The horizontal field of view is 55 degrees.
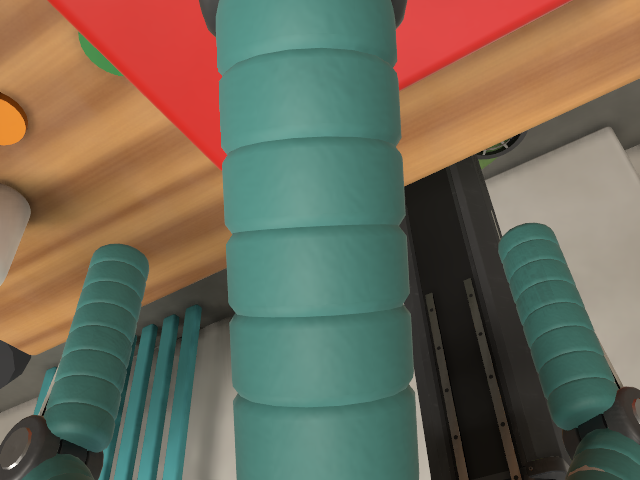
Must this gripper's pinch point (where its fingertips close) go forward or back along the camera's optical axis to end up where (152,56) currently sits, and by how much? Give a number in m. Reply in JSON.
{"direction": "forward", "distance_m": 0.170}

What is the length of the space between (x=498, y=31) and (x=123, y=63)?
18.5 centimetres

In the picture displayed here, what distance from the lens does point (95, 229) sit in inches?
20.50

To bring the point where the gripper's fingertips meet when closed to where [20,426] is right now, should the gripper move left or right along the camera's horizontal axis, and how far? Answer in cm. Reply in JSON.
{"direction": "left", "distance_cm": 5.9}

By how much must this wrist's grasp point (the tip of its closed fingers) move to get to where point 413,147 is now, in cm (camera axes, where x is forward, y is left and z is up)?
(33.4, -7.1, 5.2)

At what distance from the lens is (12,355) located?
1.074m

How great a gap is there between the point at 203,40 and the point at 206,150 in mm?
69

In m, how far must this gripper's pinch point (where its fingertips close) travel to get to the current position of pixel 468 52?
0.206

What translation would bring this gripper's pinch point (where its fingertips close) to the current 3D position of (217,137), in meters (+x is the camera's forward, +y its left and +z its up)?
(0.208, 0.056, 0.039)

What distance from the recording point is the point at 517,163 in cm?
148.7

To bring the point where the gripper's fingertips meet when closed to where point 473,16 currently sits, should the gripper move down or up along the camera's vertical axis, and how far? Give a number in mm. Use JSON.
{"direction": "up", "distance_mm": 88}

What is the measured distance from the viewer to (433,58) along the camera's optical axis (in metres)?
0.307

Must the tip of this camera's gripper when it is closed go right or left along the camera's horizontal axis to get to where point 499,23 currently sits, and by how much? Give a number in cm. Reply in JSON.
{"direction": "right", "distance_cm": 8.7}

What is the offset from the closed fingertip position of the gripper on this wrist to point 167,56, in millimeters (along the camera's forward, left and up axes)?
(170, 74, 72)

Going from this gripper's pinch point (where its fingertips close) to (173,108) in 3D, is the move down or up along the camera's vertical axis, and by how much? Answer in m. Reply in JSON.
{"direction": "up", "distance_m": 0.052}

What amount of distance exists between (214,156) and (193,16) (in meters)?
0.086

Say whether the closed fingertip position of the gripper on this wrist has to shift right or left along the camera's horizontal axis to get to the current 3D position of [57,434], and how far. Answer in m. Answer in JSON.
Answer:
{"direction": "left", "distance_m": 0.050}

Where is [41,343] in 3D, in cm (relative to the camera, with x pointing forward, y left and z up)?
(64.7, 29.4, -10.9)

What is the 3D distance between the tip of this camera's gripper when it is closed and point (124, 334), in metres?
0.058

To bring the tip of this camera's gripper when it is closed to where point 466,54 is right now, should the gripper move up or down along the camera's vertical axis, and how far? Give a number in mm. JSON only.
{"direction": "up", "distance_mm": 76}
